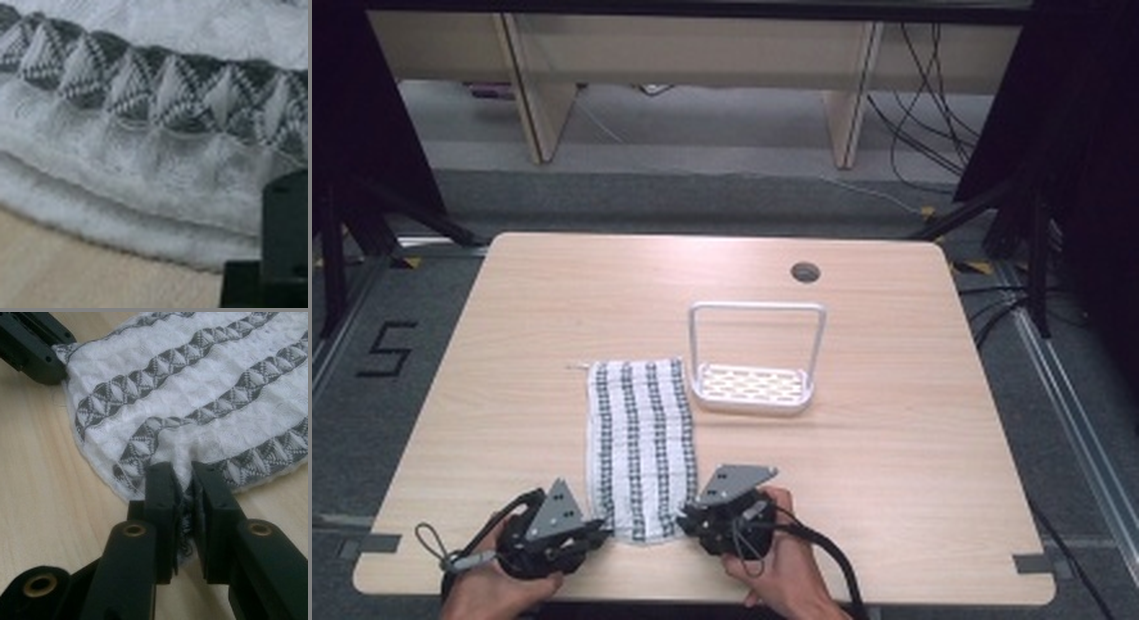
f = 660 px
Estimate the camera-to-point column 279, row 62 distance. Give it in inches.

4.3 inches

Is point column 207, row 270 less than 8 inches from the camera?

Yep

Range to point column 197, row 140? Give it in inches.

4.3 inches

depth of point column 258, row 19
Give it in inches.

4.9 inches

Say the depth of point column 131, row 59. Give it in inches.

5.1 inches

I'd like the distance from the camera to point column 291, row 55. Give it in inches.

4.3 inches

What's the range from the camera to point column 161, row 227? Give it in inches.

4.6 inches

